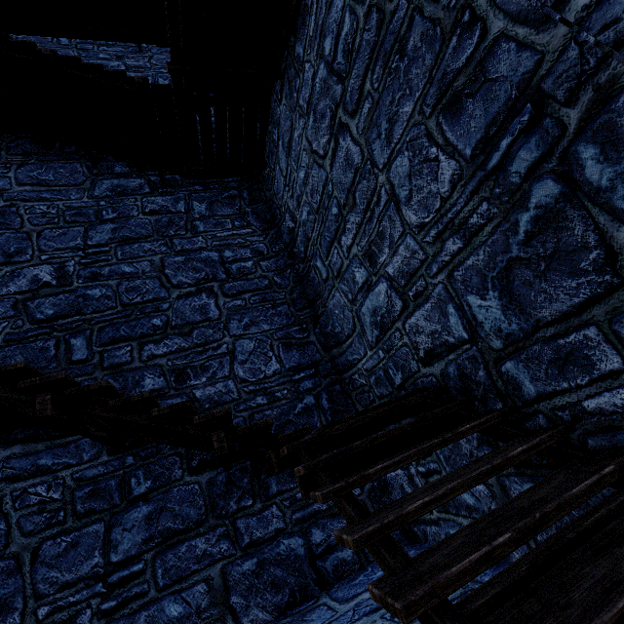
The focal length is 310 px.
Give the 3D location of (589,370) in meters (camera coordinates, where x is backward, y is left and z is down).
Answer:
(-1.96, -1.74, 0.36)

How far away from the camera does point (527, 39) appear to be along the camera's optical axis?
1.88 m

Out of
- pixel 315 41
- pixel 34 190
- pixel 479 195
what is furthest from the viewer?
pixel 34 190

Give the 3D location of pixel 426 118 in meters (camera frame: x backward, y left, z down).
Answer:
(-2.69, -0.99, -1.67)

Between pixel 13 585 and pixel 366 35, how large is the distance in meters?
7.05

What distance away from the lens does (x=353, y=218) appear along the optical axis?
13.5ft

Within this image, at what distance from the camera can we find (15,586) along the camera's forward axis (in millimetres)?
3494

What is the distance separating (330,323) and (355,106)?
3262 millimetres

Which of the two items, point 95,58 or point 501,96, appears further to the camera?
point 95,58

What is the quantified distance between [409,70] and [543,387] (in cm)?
283

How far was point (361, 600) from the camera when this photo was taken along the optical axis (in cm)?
338

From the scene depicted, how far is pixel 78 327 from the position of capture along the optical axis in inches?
199

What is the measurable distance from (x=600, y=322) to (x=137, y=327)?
5757 mm

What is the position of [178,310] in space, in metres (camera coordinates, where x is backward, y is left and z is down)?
(-5.55, 2.37, -0.03)

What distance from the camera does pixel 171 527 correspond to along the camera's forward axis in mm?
4023

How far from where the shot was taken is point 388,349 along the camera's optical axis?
13.2ft

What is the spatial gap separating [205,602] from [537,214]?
5.23 metres

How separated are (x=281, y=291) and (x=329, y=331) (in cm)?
133

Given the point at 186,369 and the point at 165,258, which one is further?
the point at 165,258

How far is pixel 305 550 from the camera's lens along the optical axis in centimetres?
419

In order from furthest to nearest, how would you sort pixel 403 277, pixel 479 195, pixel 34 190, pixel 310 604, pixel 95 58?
pixel 95 58, pixel 34 190, pixel 310 604, pixel 403 277, pixel 479 195

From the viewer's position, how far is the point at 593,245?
1.80 meters

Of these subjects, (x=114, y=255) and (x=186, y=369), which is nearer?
(x=186, y=369)
